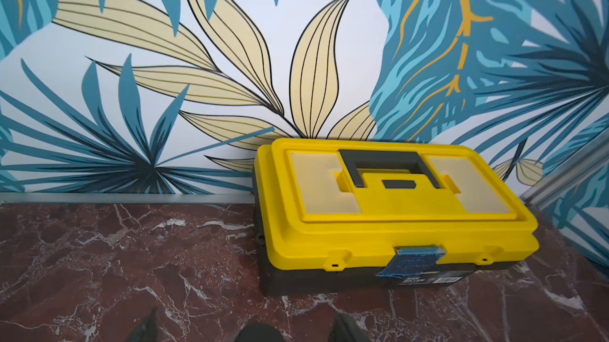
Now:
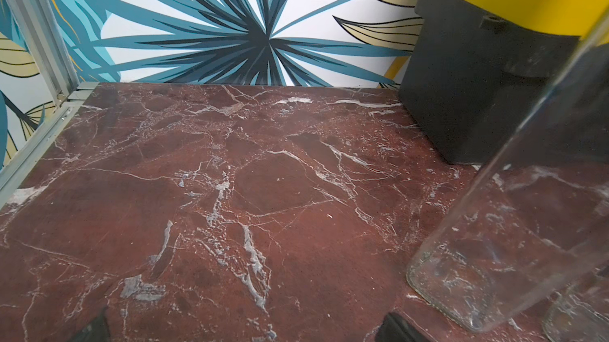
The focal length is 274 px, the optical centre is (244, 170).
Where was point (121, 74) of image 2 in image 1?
[25, 186]
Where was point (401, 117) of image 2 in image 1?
[249, 241]
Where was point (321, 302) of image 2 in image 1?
out of view
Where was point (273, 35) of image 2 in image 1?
[157, 165]
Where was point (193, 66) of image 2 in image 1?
[91, 182]
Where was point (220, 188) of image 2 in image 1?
[87, 334]
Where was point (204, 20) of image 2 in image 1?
[94, 156]
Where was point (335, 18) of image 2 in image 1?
[206, 156]
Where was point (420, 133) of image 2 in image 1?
[256, 260]
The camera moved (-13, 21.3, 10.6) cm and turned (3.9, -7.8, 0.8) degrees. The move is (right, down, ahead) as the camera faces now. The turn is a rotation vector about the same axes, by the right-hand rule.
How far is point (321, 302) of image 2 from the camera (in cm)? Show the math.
Same point in image 1: out of view, so can't triangulate
Depth ≈ 19.2 cm
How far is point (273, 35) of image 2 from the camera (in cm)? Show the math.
Same point in image 1: (157, 165)
Lens distortion: small, but non-square pixels can throw off triangulation
Depth ≈ 40.1 cm
